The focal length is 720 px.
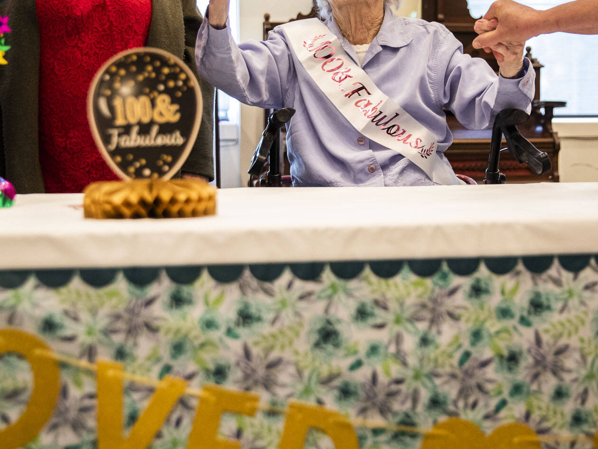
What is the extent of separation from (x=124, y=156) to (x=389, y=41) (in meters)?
1.10

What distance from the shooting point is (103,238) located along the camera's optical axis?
709 mm

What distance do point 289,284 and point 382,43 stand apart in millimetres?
1181

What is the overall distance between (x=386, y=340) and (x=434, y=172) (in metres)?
1.02

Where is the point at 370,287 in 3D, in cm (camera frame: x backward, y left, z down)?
(-75, -8, 7)

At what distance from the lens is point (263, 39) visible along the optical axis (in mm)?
3842

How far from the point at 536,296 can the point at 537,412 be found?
13cm

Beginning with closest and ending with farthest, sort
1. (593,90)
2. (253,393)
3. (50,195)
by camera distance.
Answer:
(253,393), (50,195), (593,90)

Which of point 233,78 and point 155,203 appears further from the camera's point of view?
point 233,78

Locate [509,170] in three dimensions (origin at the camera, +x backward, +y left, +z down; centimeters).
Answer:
(-337, -100, -26)

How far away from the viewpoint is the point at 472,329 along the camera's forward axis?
30.1 inches

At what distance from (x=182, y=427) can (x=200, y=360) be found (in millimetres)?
69

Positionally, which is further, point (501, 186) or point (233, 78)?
point (233, 78)

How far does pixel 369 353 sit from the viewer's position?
750 mm

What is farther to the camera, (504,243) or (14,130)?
(14,130)

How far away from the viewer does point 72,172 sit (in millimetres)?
1665

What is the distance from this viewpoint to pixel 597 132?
409 cm

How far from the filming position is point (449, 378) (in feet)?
2.50

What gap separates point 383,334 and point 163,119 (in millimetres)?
360

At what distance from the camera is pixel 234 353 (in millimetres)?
731

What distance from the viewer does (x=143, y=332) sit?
0.72m

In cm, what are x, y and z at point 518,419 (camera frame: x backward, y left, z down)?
(-77, -24, 21)

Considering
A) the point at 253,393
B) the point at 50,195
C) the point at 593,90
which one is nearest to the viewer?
the point at 253,393
